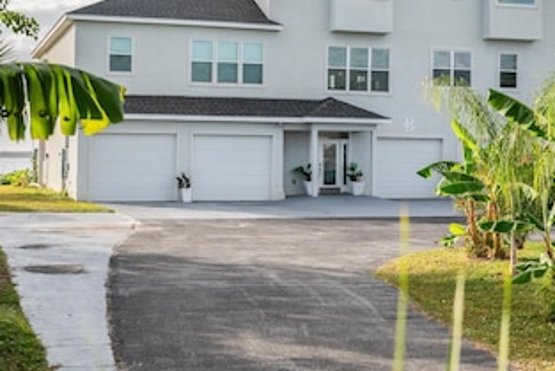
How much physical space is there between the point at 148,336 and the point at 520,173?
7155 millimetres

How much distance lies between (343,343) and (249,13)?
21.2 m

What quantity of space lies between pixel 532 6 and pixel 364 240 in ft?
57.1

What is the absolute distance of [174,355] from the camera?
8149mm

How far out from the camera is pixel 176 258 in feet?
47.5

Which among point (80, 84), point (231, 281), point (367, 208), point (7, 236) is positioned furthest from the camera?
point (367, 208)

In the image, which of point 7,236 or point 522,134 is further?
point 7,236

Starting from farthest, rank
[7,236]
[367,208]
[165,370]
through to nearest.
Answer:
[367,208] → [7,236] → [165,370]

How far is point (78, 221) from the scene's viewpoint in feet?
65.8

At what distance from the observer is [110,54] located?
2663 cm

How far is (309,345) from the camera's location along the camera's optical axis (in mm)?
8717

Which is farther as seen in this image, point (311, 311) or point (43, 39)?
point (43, 39)

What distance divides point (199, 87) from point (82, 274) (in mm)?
16113

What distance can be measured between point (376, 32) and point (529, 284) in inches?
723

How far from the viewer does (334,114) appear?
28213mm

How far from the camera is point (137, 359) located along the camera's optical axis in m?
7.98

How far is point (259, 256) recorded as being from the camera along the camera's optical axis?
49.3 feet

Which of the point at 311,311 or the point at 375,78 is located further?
the point at 375,78

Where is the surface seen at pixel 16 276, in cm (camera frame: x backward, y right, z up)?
(-1209, -386, -134)

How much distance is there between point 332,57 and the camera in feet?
97.2

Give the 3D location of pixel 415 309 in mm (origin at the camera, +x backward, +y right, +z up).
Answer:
(-10993, 1769, -1584)

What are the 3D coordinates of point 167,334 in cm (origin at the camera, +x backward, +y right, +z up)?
(-896, -119, -159)

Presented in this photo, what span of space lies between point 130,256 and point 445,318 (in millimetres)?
6230
